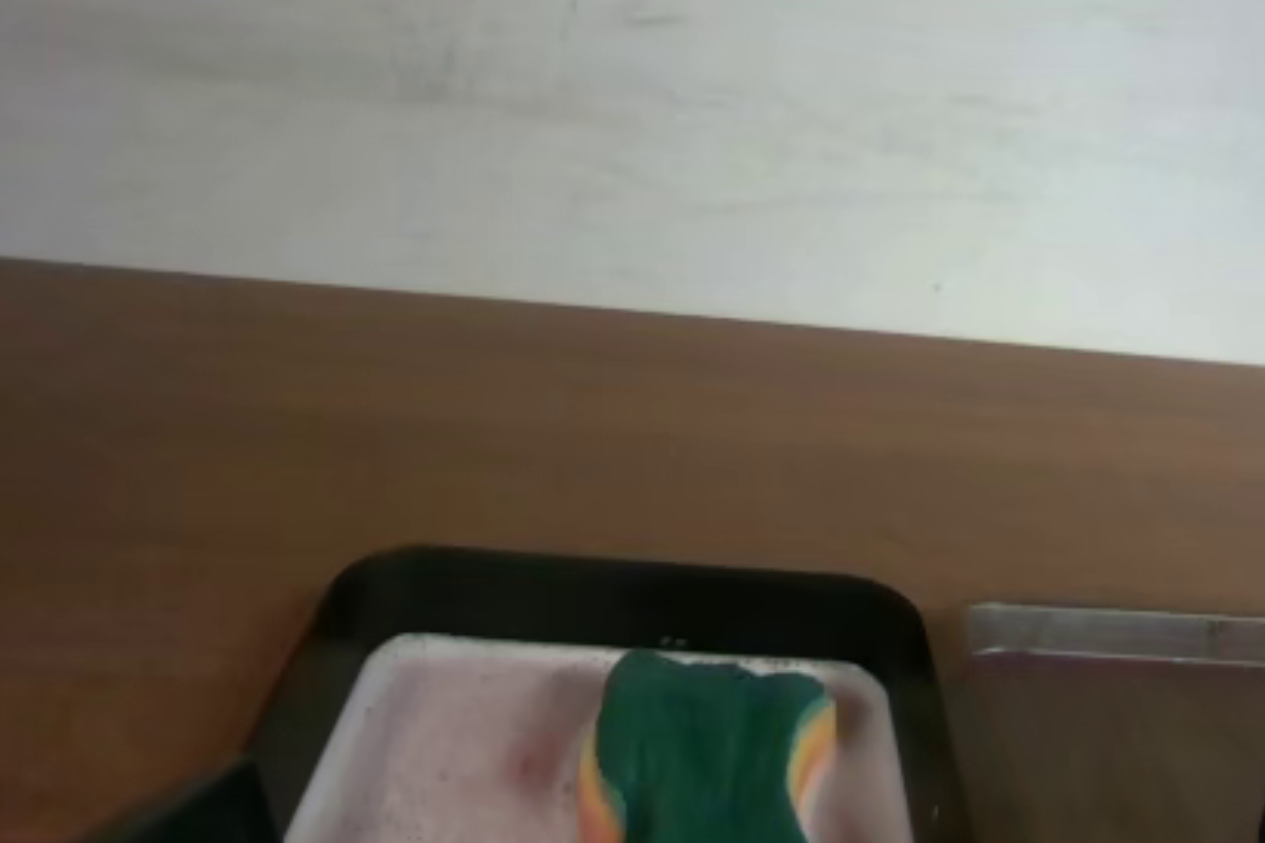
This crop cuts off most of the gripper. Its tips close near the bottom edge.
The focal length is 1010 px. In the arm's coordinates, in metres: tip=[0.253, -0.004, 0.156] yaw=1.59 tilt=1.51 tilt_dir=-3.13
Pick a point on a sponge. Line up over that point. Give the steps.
Sponge: at (708, 745)
Spot straight below the gripper: below the image
Offset right in the image ≈ -0.003 m
Offset up in the image ≈ 0.135 m
Image right, in the arm's axes = (cos(yaw), sin(yaw)) = (cos(1.59), sin(1.59)) = (-0.019, 1.000)
Image up, in the arm's axes = (-sin(yaw), cos(yaw)) = (-1.000, -0.019)
Move = offset right × image right + offset up × image up = -0.003 × (-0.019, 1.000) + 0.135 × (-1.000, -0.019) = (-0.135, -0.006) m
Goal = tip + move = (0.253, -0.004) + (-0.135, -0.006) = (0.118, -0.010) m
Distance to move = √((-0.135)² + (-0.006)²) = 0.135 m
Already lined up (within 0.02 m)? 0.135 ≥ 0.02, so no
